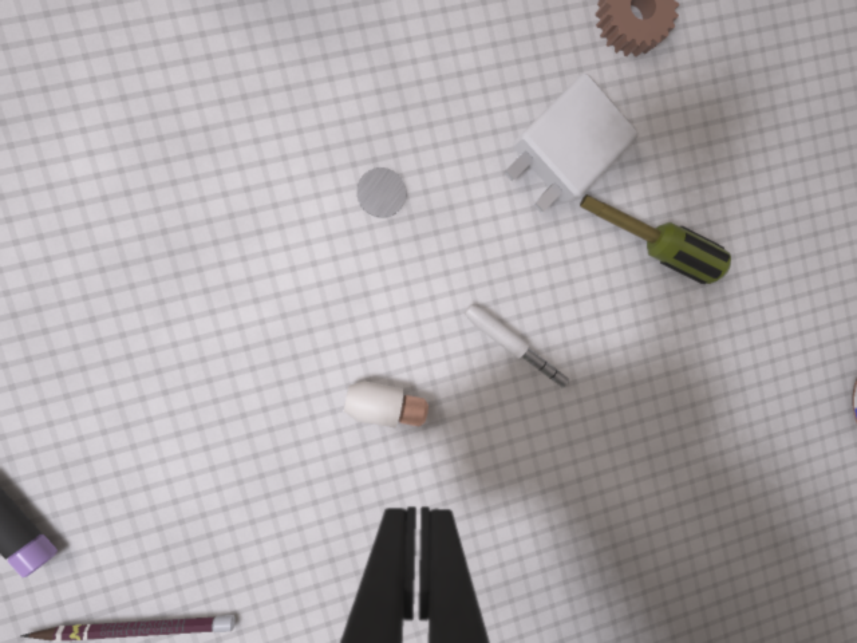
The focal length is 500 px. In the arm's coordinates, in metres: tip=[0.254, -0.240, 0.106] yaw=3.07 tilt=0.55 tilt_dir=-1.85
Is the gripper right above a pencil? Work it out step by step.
Pencil: at (135, 628)
Going straight down, the gripper lands at: (392, 420)
Offset right in the image ≈ -0.121 m
Offset up in the image ≈ -0.105 m
Image right, in the arm's axes = (cos(yaw), sin(yaw)) = (cos(3.07), sin(3.07)) = (-0.997, 0.072)
Image up, in the arm's axes = (-sin(yaw), cos(yaw)) = (-0.072, -0.997)
Move = offset right × image right + offset up × image up = -0.121 × (-0.997, 0.072) + (-0.105) × (-0.072, -0.997) = (0.128, 0.096) m
Target = tip + move = (0.254, -0.240) + (0.128, 0.096) = (0.382, -0.144) m
Length of the move = √(0.128² + 0.096²) = 0.160 m
Lined up (within 0.02 m)? 0.160 ≥ 0.02, so no
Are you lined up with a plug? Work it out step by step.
Plug: at (384, 405)
Going straight down, the gripper lands at: (392, 420)
Offset right in the image ≈ -0.005 m
Offset up in the image ≈ 0.008 m
Image right, in the arm's axes = (cos(yaw), sin(yaw)) = (cos(3.07), sin(3.07)) = (-0.997, 0.072)
Image up, in the arm's axes = (-sin(yaw), cos(yaw)) = (-0.072, -0.997)
Move = offset right × image right + offset up × image up = -0.005 × (-0.997, 0.072) + 0.008 × (-0.072, -0.997) = (0.004, -0.008) m
Target = tip + move = (0.254, -0.240) + (0.004, -0.008) = (0.258, -0.248) m
Length of the move = √(0.004² + (-0.008)²) = 0.009 m
Lined up (within 0.02 m)? 0.009 < 0.02, so yes
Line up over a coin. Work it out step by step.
Coin: at (380, 192)
Going straight down, the gripper lands at: (392, 420)
Offset right in the image ≈ -0.008 m
Offset up in the image ≈ 0.112 m
Image right, in the arm's axes = (cos(yaw), sin(yaw)) = (cos(3.07), sin(3.07)) = (-0.997, 0.072)
Image up, in the arm's axes = (-sin(yaw), cos(yaw)) = (-0.072, -0.997)
Move = offset right × image right + offset up × image up = -0.008 × (-0.997, 0.072) + 0.112 × (-0.072, -0.997) = (0.000, -0.112) m
Target = tip + move = (0.254, -0.240) + (0.000, -0.112) = (0.254, -0.352) m
Length of the move = √(0.000² + (-0.112)²) = 0.112 m
Lined up to begin with (within 0.02 m)? 0.112 ≥ 0.02, so no
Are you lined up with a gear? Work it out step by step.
Gear: at (635, 30)
Going straight down, the gripper lands at: (392, 420)
Offset right in the image ≈ 0.119 m
Offset up in the image ≈ 0.199 m
Image right, in the arm's axes = (cos(yaw), sin(yaw)) = (cos(3.07), sin(3.07)) = (-0.997, 0.072)
Image up, in the arm's axes = (-sin(yaw), cos(yaw)) = (-0.072, -0.997)
Move = offset right × image right + offset up × image up = 0.119 × (-0.997, 0.072) + 0.199 × (-0.072, -0.997) = (-0.133, -0.190) m
Target = tip + move = (0.254, -0.240) + (-0.133, -0.190) = (0.121, -0.430) m
Length of the move = √((-0.133)² + (-0.190)²) = 0.232 m
Lined up (within 0.02 m)? 0.232 ≥ 0.02, so no
